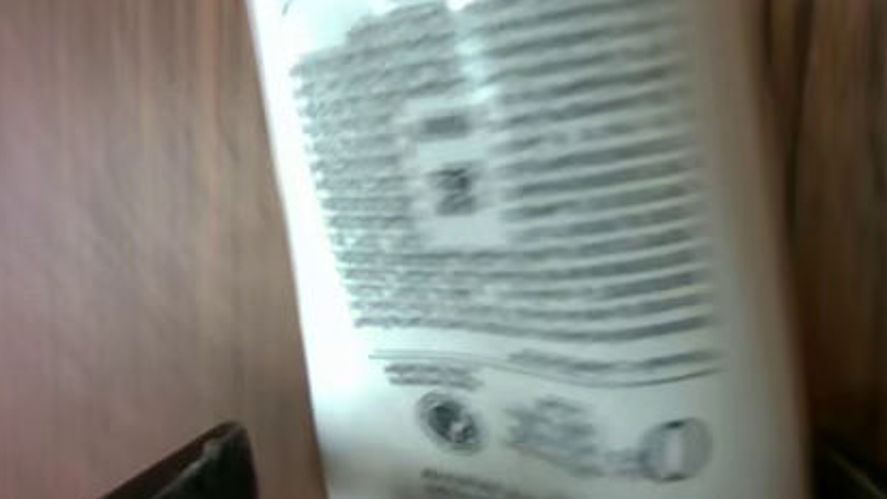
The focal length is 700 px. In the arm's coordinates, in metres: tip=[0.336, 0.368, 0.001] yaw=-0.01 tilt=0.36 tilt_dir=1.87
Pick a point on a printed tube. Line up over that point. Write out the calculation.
Printed tube: at (524, 192)
Where the gripper would land: (515, 463)
Offset right in the image ≈ 0.003 m
Offset up in the image ≈ 0.038 m
Image right, in the arm's axes = (cos(yaw), sin(yaw)) = (cos(-0.01), sin(-0.01)) = (1.000, -0.010)
Image up, in the arm's axes = (-sin(yaw), cos(yaw)) = (0.010, 1.000)
Move = offset right × image right + offset up × image up = 0.003 × (1.000, -0.010) + 0.038 × (0.010, 1.000) = (0.003, 0.038) m
Target = tip + move = (0.336, 0.368) + (0.003, 0.038) = (0.339, 0.406) m
Length of the move = √(0.003² + 0.038²) = 0.038 m
Lined up before the move (within 0.02 m)? 0.038 ≥ 0.02, so no
